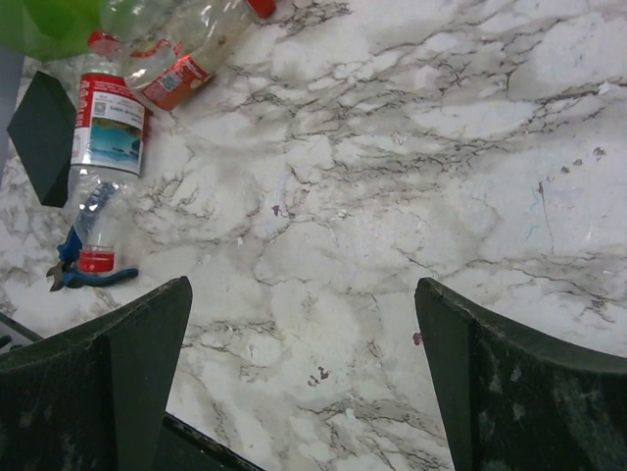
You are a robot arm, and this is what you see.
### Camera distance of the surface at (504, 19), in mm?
250 mm.

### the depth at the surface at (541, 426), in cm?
6.6 cm.

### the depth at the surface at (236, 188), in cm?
34.8 cm.

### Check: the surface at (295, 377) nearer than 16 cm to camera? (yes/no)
No.

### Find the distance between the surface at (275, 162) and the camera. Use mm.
329 mm.

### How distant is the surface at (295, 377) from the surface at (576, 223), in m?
0.220 m.

